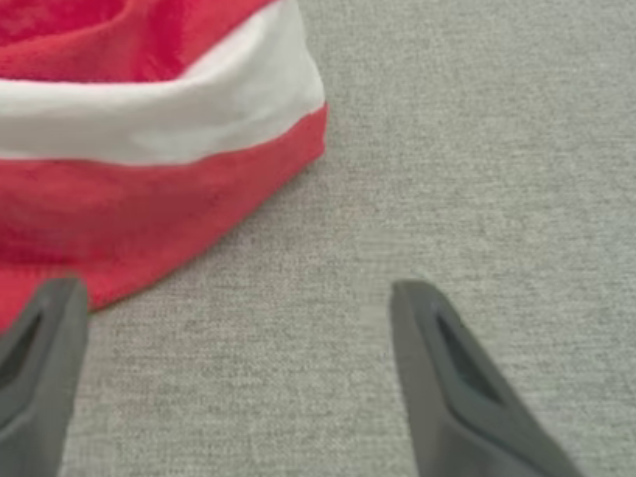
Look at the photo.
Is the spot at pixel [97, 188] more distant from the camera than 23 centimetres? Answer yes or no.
No
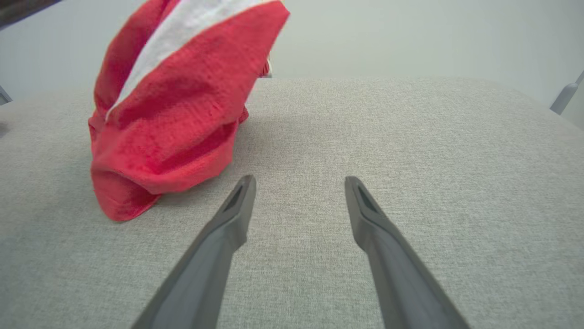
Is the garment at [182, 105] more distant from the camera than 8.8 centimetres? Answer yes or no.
Yes
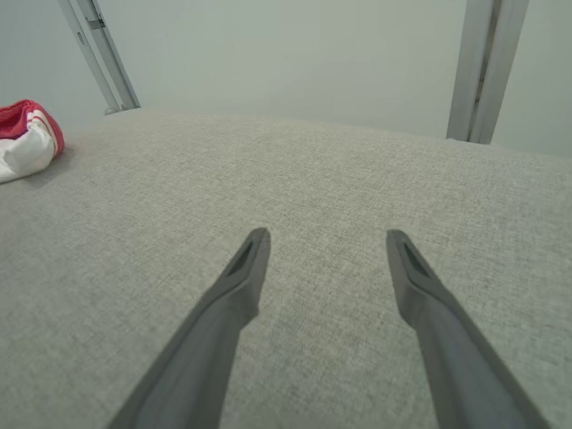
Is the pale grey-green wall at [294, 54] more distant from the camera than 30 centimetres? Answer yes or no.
Yes
